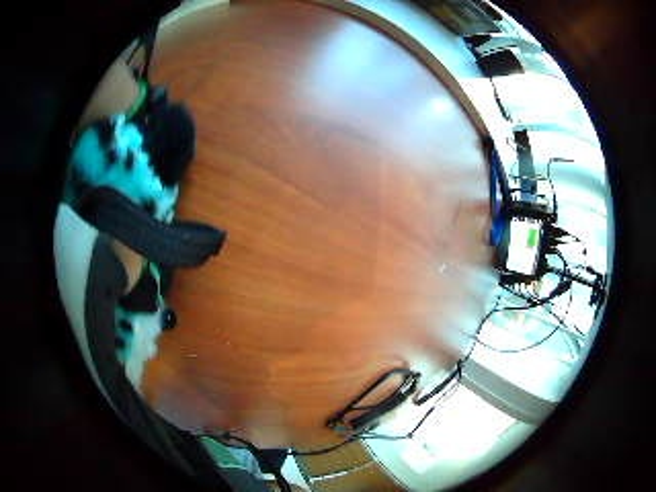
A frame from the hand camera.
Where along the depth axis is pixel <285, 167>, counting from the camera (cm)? 7.0 centimetres
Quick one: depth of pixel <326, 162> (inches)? 3.1 inches
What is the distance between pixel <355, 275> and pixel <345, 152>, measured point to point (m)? 0.076 metres
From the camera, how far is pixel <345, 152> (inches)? 3.3 inches
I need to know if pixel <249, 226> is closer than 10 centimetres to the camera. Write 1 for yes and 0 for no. 1
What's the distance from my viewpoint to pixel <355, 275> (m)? 0.097 metres
